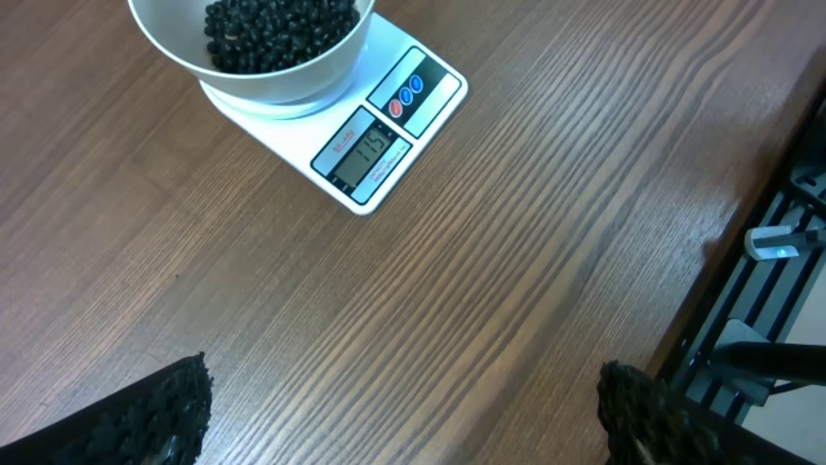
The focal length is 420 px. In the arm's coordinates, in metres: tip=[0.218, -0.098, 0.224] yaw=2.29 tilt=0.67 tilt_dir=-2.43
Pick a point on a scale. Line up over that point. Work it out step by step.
Scale: pixel (385, 127)
Going straight down, the gripper lands at: (409, 342)
Gap right in the picture: about -0.022 m
Gap up in the picture: about 0.171 m
Picture right, in the arm's axes = (cos(yaw), sin(yaw)) = (cos(2.29), sin(2.29)) = (-0.659, 0.752)
Picture up, in the arm's axes = (-sin(yaw), cos(yaw)) = (-0.752, -0.659)
Move = gap right * picture right + gap up * picture up = -0.022 * (-0.659, 0.752) + 0.171 * (-0.752, -0.659) = (-0.114, -0.129) m
New position = tip + move = (0.218, -0.098) + (-0.114, -0.129) = (0.104, -0.227) m
Length of the move = sqrt((-0.114)^2 + (-0.129)^2) = 0.172 m
Lined up already (within 0.02 m)? 0.172 >= 0.02, so no
